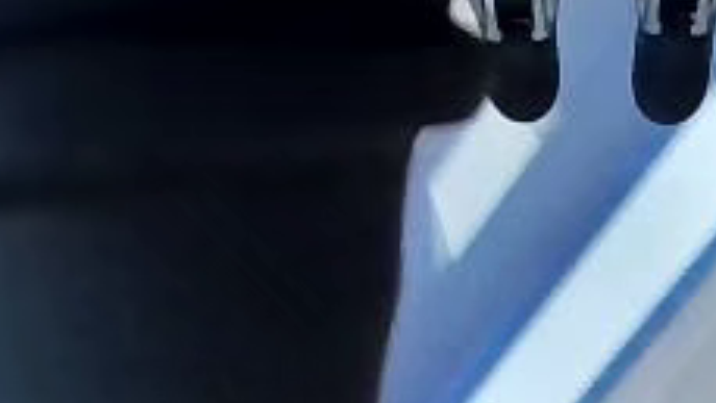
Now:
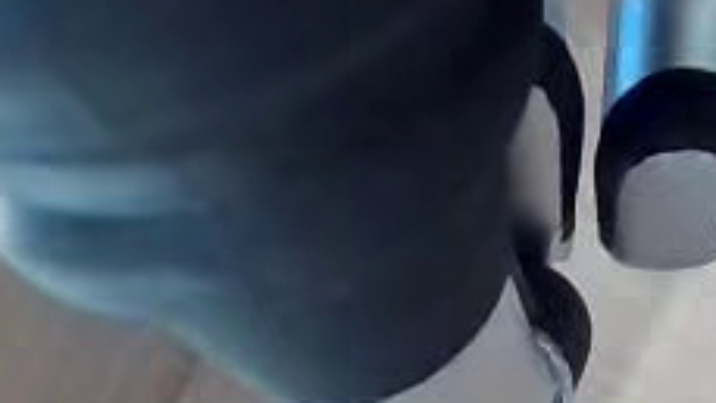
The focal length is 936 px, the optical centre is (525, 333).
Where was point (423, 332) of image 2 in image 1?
on the gripper
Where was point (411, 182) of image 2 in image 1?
on the gripper
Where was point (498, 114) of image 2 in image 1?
on the gripper
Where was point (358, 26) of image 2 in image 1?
on the gripper
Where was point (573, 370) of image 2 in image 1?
on the gripper
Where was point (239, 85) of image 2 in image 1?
on the gripper
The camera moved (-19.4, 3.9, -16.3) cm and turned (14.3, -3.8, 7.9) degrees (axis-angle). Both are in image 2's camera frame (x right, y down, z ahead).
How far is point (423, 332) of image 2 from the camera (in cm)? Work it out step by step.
Same point in image 1: it moves with the camera, so can't triangulate
Estimated depth ≈ 8.3 cm
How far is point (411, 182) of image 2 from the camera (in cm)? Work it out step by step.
Same point in image 1: it moves with the camera, so can't triangulate
Estimated depth ≈ 7.0 cm
